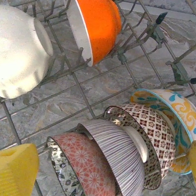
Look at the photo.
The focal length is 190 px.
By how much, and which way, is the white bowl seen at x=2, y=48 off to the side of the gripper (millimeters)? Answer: 109 mm to the left
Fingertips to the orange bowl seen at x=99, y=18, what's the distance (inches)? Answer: 6.6 in
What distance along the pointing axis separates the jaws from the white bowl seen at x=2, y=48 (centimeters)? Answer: 11.5 cm
